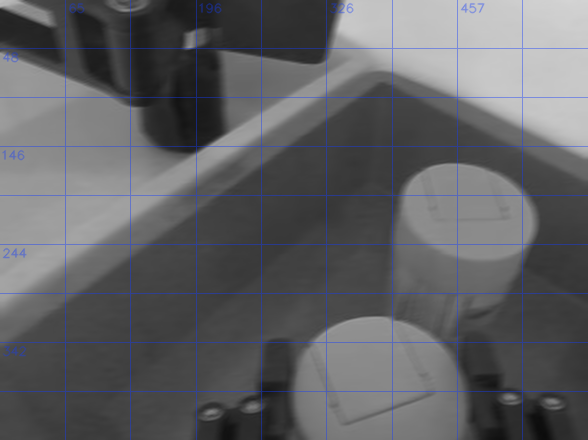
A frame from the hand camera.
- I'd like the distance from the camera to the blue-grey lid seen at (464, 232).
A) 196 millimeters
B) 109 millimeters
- A) 196 millimeters
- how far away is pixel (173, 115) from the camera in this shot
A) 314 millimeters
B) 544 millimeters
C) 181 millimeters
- A) 314 millimeters
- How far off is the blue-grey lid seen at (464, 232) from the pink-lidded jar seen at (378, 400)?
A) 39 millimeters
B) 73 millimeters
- B) 73 millimeters
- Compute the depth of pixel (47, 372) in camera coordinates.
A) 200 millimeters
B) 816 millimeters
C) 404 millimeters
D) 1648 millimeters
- A) 200 millimeters
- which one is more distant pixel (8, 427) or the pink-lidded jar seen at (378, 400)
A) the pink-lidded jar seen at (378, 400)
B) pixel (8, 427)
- B) pixel (8, 427)
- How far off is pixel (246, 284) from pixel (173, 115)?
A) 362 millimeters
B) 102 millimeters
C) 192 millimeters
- B) 102 millimeters
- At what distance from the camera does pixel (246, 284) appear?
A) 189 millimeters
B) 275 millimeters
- B) 275 millimeters
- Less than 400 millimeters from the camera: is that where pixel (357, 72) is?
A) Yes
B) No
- A) Yes
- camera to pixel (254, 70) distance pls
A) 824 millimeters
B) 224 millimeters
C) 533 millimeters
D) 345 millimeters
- D) 345 millimeters
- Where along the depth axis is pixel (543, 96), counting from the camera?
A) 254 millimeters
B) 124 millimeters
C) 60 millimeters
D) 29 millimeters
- A) 254 millimeters
